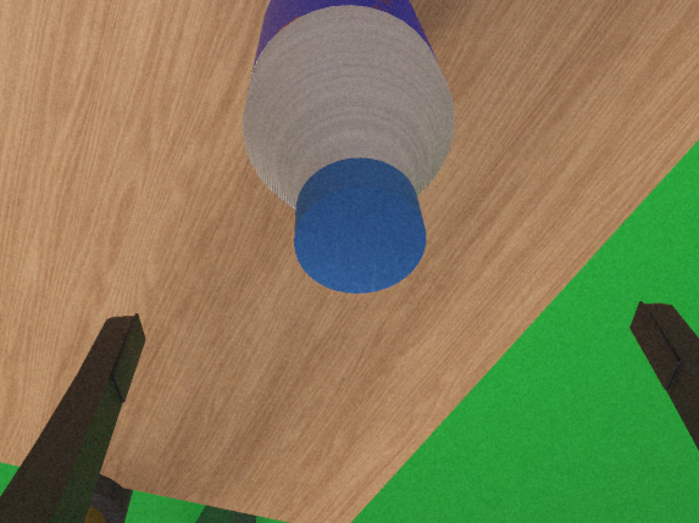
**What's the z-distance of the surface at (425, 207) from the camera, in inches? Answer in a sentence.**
The surface at (425, 207) sits 13.9 inches from the camera.

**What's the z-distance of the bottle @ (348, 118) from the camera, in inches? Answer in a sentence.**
The bottle @ (348, 118) sits 5.8 inches from the camera.

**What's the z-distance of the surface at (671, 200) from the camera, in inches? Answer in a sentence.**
The surface at (671, 200) sits 50.0 inches from the camera.

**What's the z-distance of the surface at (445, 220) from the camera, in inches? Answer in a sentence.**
The surface at (445, 220) sits 14.1 inches from the camera.

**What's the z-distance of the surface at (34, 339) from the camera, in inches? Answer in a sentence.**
The surface at (34, 339) sits 15.9 inches from the camera.

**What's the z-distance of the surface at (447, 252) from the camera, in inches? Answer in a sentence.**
The surface at (447, 252) sits 14.7 inches from the camera.

